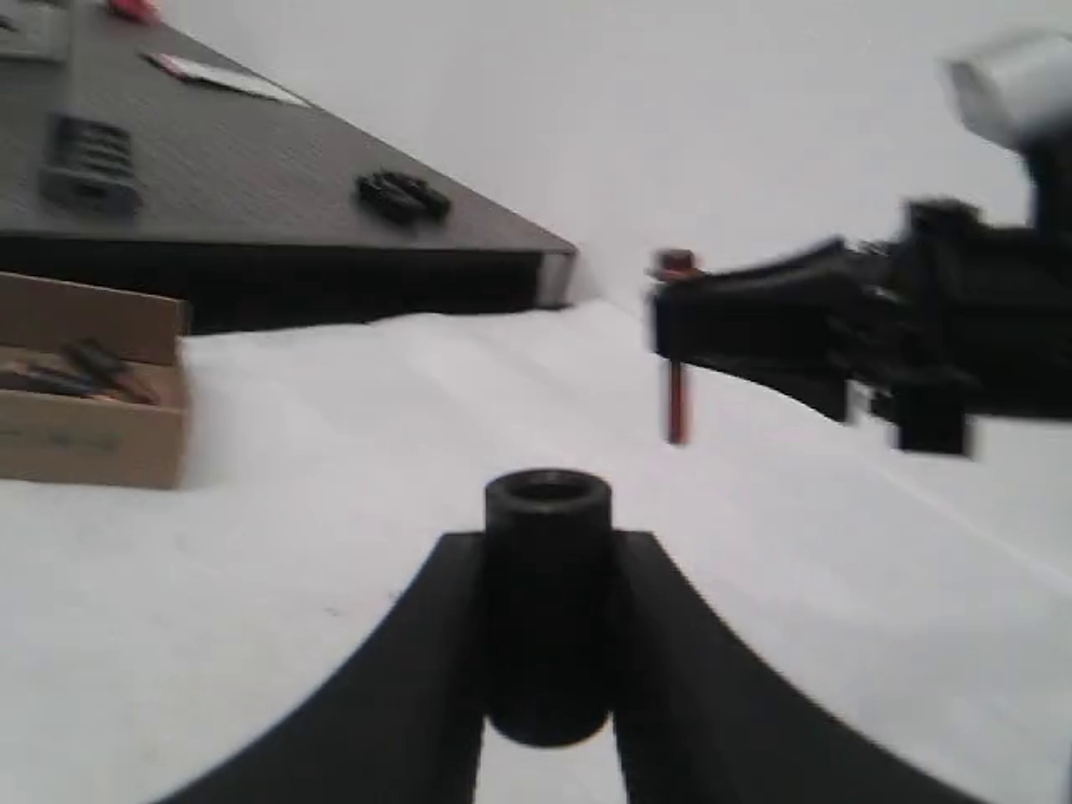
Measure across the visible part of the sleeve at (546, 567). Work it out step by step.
True size ≈ 3.6 cm
Edge pixels: (540, 747), (550, 470)
Size in pixels = √((550 - 540)² + (747 - 470)²) = 277 px
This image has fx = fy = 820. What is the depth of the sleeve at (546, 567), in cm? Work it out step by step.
Depth = focal length · true size / size in pixels = 820 · 3.6 / 277 = 10.7 cm
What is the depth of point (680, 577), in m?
0.099
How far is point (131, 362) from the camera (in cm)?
55.8
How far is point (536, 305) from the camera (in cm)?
102.1
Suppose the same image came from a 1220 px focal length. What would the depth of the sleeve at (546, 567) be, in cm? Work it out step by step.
Depth = focal length · true size / size in pixels = 1220 · 3.6 / 277 = 15.9 cm
